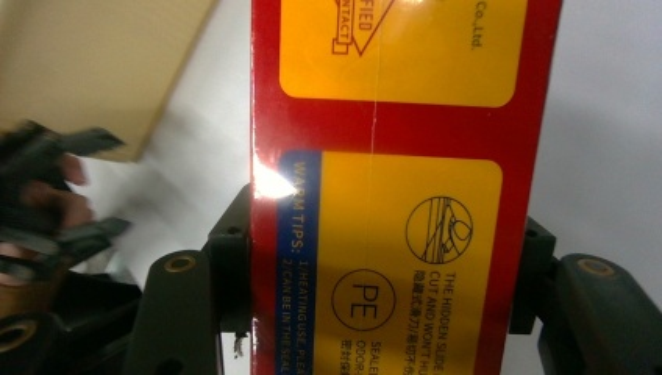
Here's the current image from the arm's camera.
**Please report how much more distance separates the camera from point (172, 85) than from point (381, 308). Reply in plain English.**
With point (381, 308) set to zero depth, point (172, 85) sits at 11.9 inches.

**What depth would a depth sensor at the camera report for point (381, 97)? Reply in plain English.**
Point (381, 97) has a depth from the camera of 2.5 inches.

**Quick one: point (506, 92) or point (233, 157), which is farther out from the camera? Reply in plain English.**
When point (233, 157) and point (506, 92) are compared by camera distance, the farther is point (233, 157).

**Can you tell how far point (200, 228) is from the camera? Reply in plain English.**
The distance between the lens and point (200, 228) is 12.8 inches.

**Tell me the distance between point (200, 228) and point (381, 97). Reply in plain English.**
A straight line from point (200, 228) to point (381, 97) would be 11.7 inches long.

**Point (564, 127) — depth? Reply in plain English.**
In camera coordinates, point (564, 127) has a depth of 7.5 inches.

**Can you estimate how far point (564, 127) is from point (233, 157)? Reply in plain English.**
distance from point (233, 157) to point (564, 127) is roughly 10.1 inches

